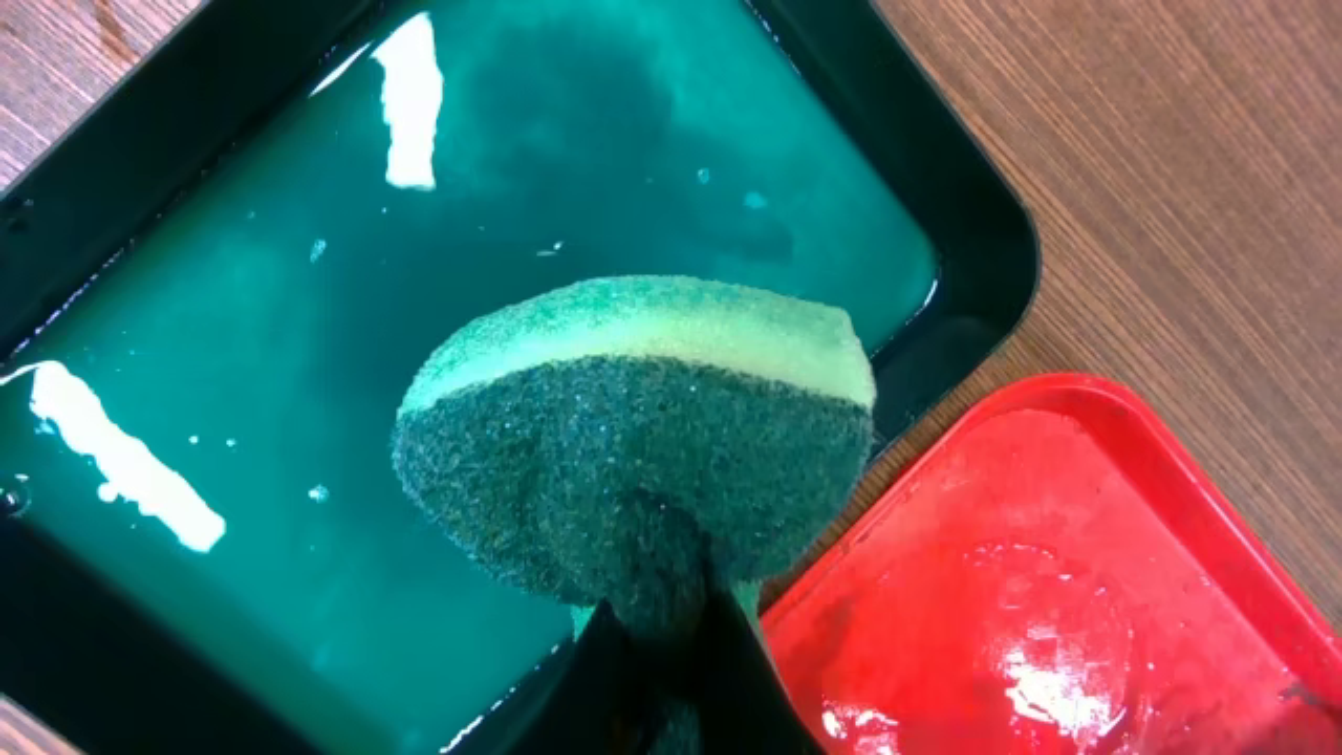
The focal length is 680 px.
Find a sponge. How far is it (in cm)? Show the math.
Pixel: (638, 454)
Edge pixels: (390, 446), (866, 461)
Apparent size = √((866 - 390)² + (461 - 446)²) = 476 px
Actual size ≈ 5.4 cm
Depth = focal length × actual size / apparent size = 680 × 5.4 / 476 = 7.7 cm
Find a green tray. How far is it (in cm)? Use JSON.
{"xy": [986, 231], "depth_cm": 19.2}
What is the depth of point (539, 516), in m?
0.08
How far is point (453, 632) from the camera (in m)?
0.21
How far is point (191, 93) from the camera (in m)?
0.16
